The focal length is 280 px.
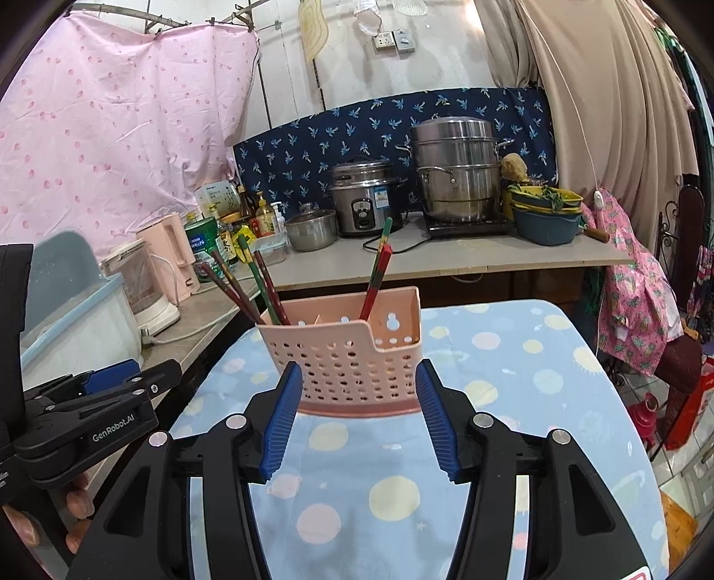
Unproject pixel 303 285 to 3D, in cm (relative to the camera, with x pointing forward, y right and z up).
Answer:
(69.6, -14.1, 3.6)

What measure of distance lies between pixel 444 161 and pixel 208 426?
833mm

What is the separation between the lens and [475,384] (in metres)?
0.341

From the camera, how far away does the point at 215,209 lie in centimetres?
90.8

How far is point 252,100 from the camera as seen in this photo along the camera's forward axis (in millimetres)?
1053

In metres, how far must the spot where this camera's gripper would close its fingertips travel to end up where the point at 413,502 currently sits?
0.196

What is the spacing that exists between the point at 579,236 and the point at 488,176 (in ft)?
1.243

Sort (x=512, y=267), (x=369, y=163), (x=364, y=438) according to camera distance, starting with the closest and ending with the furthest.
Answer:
(x=364, y=438) < (x=512, y=267) < (x=369, y=163)

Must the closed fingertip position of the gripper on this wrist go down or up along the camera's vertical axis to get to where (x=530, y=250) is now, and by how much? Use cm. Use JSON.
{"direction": "up", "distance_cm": 17.0}

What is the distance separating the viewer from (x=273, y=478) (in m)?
0.267

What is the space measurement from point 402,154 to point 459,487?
112.9cm

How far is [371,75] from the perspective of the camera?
948 mm

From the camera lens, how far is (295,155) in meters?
1.099

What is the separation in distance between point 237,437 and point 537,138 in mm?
1232

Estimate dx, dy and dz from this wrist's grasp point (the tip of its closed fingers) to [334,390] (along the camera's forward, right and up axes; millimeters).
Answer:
(196, -30, -74)

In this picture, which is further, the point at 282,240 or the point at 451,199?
the point at 282,240

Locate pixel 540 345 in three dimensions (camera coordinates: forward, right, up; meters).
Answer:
(0.369, 0.289, -0.073)

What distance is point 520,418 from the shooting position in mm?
270

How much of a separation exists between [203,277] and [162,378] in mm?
820

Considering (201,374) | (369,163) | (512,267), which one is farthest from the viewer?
(369,163)

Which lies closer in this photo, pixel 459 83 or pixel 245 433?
pixel 245 433

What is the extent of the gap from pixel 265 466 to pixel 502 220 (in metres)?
0.893

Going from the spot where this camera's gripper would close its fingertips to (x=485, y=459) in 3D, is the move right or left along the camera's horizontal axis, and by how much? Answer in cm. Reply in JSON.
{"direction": "right", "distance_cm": 3.2}

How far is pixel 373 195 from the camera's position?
34.14 inches

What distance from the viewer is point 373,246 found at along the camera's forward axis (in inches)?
33.33

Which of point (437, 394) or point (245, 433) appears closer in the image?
point (245, 433)

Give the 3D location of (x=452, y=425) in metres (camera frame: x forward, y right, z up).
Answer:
(0.076, 0.029, -0.039)
